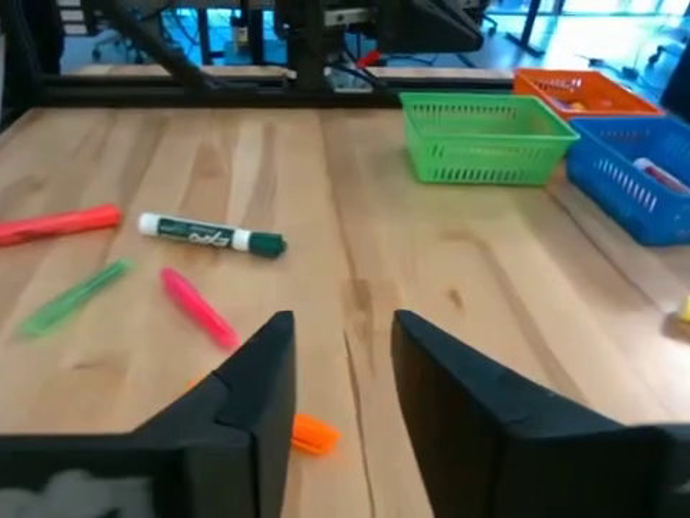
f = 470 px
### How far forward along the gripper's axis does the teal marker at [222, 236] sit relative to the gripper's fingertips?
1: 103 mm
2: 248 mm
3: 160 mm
2

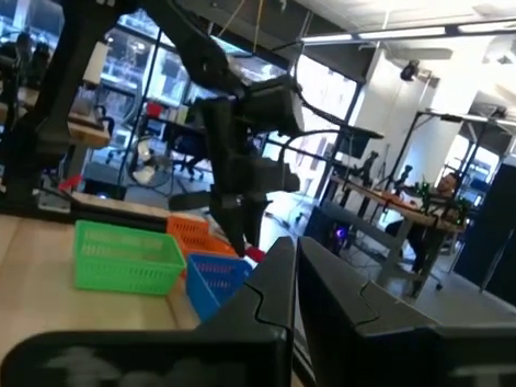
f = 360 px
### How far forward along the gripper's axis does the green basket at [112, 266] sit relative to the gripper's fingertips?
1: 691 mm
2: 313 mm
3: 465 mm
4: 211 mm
2

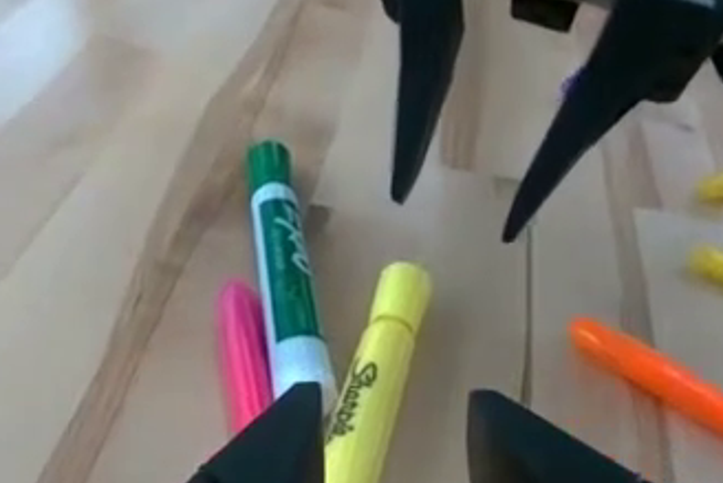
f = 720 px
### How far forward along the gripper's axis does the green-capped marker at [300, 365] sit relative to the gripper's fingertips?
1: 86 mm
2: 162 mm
1

